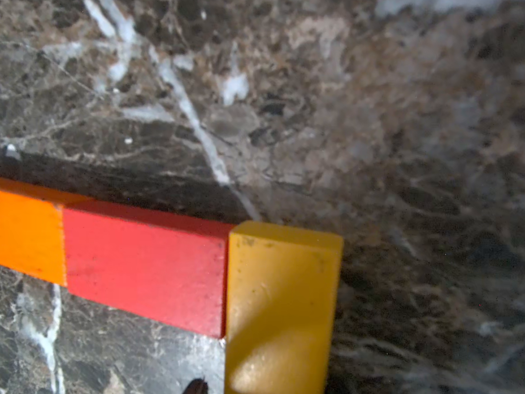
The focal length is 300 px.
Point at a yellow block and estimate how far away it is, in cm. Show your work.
Location: (282, 261)
Edges: (226, 350), (328, 355)
Apparent size = √((328 - 226)² + (355 - 350)²) = 102 px
Actual size ≈ 2.8 cm
Depth = focal length × actual size / apparent size = 300 × 2.8 / 102 = 8.2 cm
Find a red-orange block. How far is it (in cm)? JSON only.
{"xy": [145, 260], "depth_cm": 9.2}
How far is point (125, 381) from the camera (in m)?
0.128
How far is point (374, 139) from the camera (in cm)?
7.8
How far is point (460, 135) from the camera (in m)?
0.072
